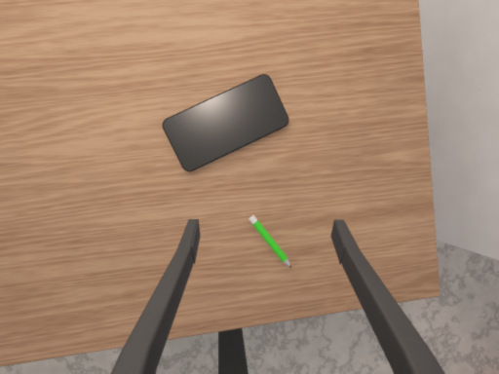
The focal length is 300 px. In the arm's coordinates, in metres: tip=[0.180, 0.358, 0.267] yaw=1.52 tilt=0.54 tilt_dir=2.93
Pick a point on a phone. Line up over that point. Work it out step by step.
Phone: at (225, 123)
Where the gripper would land: (237, 192)
Error right in the image ≈ -0.017 m
Error up in the image ≈ 0.094 m
Image right, in the arm's axes = (cos(yaw), sin(yaw)) = (cos(1.52), sin(1.52)) = (0.051, 0.999)
Image up, in the arm's axes = (-sin(yaw), cos(yaw)) = (-0.999, 0.051)
Move = error right · image right + error up · image up = -0.017 · (0.051, 0.999) + 0.094 · (-0.999, 0.051) = (-0.095, -0.012) m
New position = tip + move = (0.180, 0.358) + (-0.095, -0.012) = (0.085, 0.346) m
Length of the move = √((-0.095)² + (-0.012)²) = 0.096 m
Lined up before the move (within 0.02 m)? 0.096 ≥ 0.02, so no
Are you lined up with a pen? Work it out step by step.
Pen: at (269, 240)
Where the gripper would land: (237, 192)
Error right in the image ≈ 0.043 m
Error up in the image ≈ -0.066 m
Image right, in the arm's axes = (cos(yaw), sin(yaw)) = (cos(1.52), sin(1.52)) = (0.051, 0.999)
Image up, in the arm's axes = (-sin(yaw), cos(yaw)) = (-0.999, 0.051)
Move = error right · image right + error up · image up = 0.043 · (0.051, 0.999) + (-0.066) · (-0.999, 0.051) = (0.068, 0.040) m
New position = tip + move = (0.180, 0.358) + (0.068, 0.040) = (0.248, 0.398) m
Length of the move = √(0.068² + 0.040²) = 0.079 m
Lined up (within 0.02 m)? 0.079 ≥ 0.02, so no
